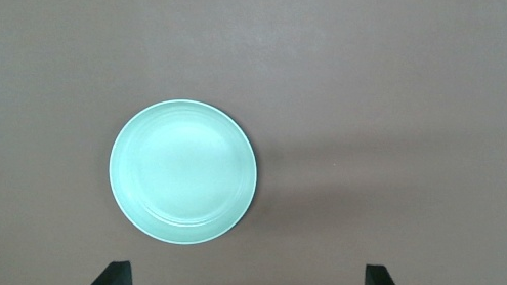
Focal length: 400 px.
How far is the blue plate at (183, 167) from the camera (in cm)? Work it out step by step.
True span: about 19.6 cm
Opposite edges: (130, 120), (234, 223)
Span in pixels = sqrt((234 - 130)^2 + (223 - 120)^2) = 146 px
Depth = focal length * true span / span in pixels = 400 * 19.6 / 146 = 53.7 cm
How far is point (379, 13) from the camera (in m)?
0.527
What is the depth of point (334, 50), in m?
0.534
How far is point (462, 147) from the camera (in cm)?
54.4
